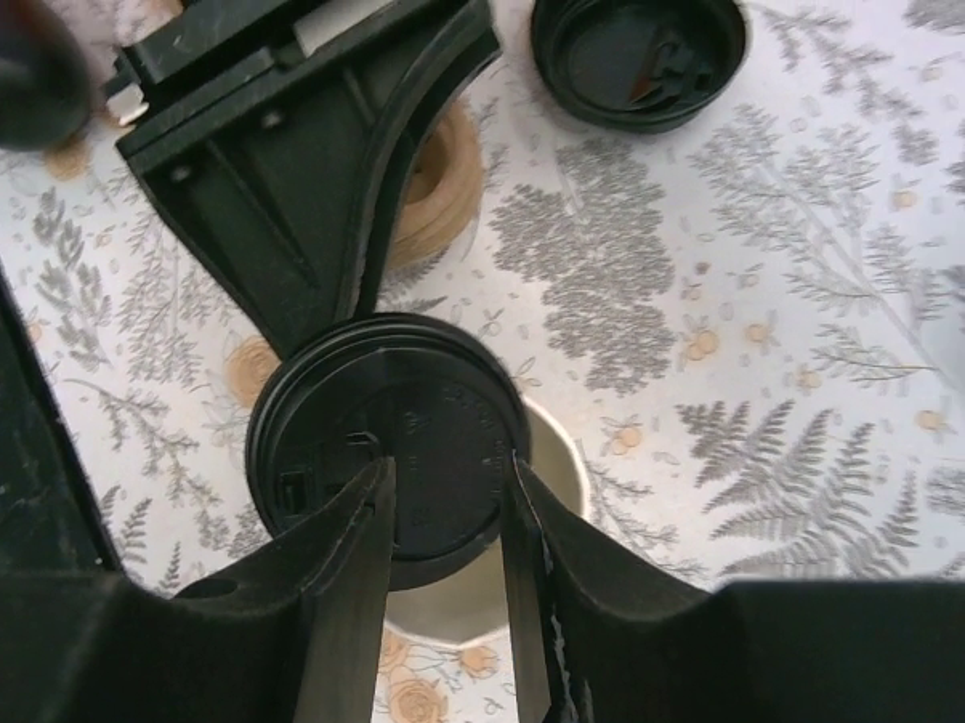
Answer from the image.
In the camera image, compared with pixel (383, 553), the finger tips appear higher.
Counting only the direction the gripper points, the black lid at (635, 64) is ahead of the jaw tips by 23.7 centimetres.
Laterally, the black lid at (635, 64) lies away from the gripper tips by 8.9 centimetres right.
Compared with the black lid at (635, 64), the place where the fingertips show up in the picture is lower.
